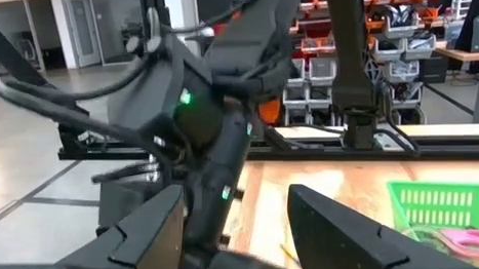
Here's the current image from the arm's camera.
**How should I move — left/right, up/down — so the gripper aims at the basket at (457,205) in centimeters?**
29.8 cm to the right; 15.9 cm down.

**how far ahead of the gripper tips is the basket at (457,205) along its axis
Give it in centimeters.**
~24.9 cm.

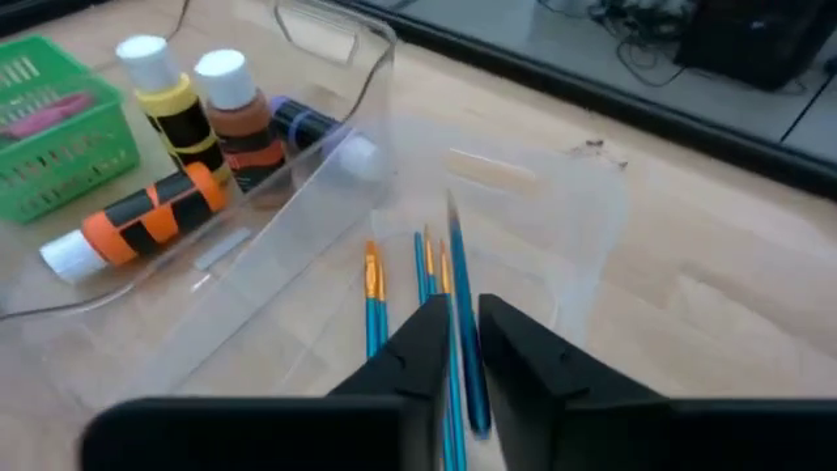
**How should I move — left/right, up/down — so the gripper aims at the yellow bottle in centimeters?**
16.3 cm to the left; 4.6 cm up.

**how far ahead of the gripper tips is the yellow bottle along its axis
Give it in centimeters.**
~16.9 cm.

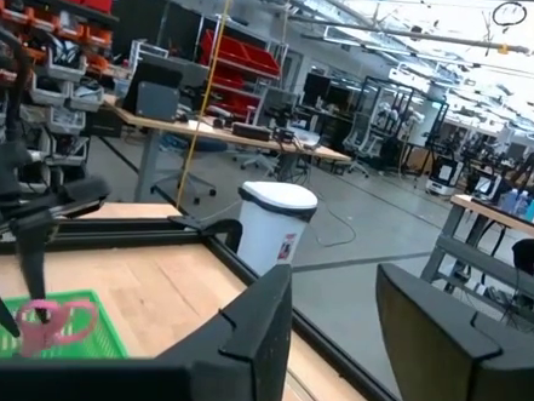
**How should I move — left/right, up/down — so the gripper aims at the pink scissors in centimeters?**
21.8 cm to the left; 15.3 cm down.

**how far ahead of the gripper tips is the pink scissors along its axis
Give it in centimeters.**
~16.8 cm.

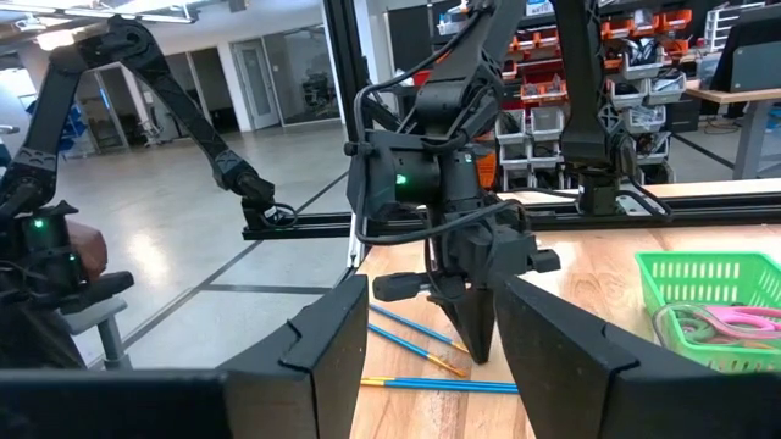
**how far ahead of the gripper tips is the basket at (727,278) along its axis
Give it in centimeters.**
~25.6 cm.

